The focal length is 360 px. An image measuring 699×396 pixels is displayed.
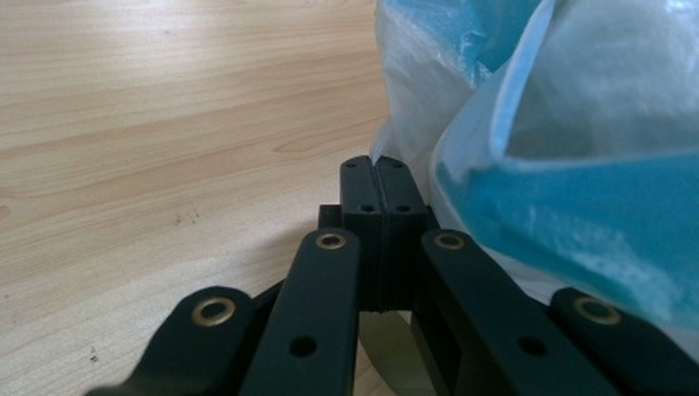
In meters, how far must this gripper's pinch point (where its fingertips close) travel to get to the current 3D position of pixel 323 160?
0.174

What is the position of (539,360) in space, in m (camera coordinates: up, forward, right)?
(-0.022, 0.049, 0.026)

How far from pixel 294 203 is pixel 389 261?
0.167 meters

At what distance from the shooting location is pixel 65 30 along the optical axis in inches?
9.87

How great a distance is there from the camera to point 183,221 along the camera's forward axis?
216 mm

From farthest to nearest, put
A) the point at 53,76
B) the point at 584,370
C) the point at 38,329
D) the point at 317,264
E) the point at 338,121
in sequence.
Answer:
the point at 338,121 > the point at 53,76 > the point at 38,329 > the point at 317,264 > the point at 584,370

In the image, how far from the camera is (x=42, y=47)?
23.8 centimetres

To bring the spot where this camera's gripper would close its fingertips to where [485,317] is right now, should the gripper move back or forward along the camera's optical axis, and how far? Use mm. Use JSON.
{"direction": "back", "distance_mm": 51}

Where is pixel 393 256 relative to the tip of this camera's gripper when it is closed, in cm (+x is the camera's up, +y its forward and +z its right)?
(-1.9, -1.8, 0.6)

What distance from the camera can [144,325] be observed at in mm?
182

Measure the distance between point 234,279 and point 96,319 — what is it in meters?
0.069

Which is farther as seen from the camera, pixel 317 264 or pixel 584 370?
pixel 317 264

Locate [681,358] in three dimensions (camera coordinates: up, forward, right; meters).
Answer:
(-0.023, 0.051, 0.047)

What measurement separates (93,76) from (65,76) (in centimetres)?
1.5

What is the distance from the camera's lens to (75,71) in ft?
0.780

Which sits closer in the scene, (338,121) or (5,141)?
(5,141)

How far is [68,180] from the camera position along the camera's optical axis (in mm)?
203

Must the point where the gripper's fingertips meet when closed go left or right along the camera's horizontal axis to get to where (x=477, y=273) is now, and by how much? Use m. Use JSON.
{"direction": "right", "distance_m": 0.020}

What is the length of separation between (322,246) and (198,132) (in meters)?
0.207

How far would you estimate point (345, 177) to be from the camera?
0.107 m

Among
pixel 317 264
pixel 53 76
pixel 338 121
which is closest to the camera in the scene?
pixel 317 264

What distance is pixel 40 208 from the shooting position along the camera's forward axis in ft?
0.626

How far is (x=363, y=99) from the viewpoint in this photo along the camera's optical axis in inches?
13.06

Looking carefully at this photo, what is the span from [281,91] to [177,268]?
0.543ft

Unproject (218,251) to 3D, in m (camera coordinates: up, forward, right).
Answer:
(-0.032, 0.215, -0.079)

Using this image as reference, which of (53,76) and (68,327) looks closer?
(68,327)

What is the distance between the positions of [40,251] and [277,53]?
0.750ft
